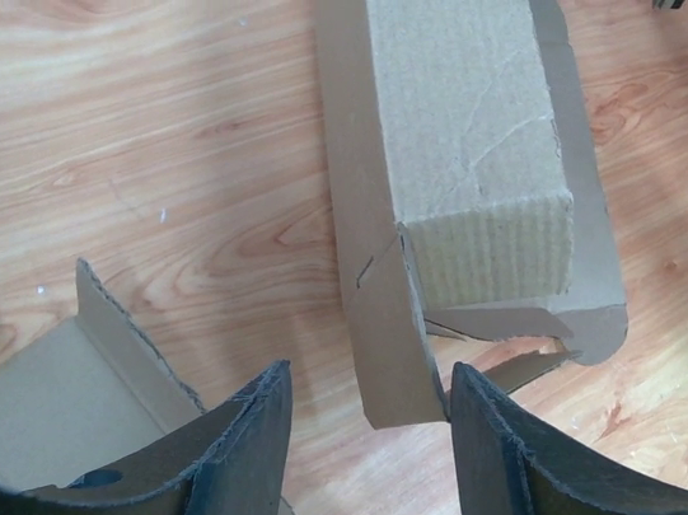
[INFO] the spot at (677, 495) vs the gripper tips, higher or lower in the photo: lower
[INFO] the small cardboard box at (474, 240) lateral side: right
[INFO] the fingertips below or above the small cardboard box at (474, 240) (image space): below
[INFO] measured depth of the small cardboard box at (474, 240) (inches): 6
